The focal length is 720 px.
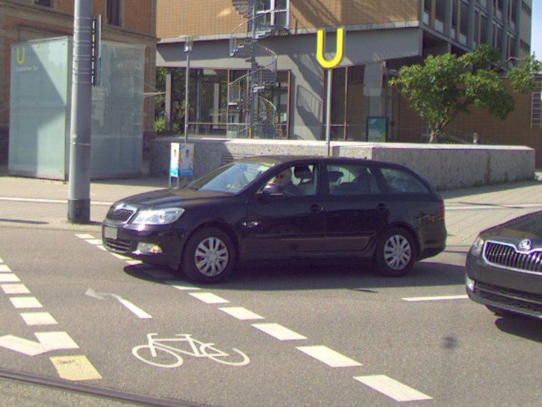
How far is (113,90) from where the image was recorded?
22.1m

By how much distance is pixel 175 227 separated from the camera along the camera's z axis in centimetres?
784

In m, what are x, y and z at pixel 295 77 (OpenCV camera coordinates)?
(1.40, -7.41, 45.13)

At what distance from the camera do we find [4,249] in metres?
9.67

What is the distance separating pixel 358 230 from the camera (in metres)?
9.08

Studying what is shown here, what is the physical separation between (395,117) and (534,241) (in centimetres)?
4059

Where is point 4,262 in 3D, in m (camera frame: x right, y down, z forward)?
(-3.28, 0.73, 8.62)

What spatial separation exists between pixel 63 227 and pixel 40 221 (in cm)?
71

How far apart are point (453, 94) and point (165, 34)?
62.8ft

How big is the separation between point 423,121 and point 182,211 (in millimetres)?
33978

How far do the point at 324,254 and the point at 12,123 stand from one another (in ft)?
53.0

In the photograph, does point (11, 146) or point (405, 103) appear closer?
point (11, 146)

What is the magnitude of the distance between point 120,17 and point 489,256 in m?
32.8

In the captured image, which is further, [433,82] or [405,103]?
[405,103]

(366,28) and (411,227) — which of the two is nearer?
(411,227)

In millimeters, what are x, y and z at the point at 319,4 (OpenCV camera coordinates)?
(2822, -11356, 43878)

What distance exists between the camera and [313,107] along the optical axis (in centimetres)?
4485

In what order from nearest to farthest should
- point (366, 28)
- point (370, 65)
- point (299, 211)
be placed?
point (299, 211) < point (366, 28) < point (370, 65)

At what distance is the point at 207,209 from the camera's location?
803cm

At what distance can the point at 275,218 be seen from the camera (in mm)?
8471

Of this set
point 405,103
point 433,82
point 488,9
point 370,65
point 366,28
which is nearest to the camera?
point 433,82

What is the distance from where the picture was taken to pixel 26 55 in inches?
846

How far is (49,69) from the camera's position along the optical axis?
823 inches
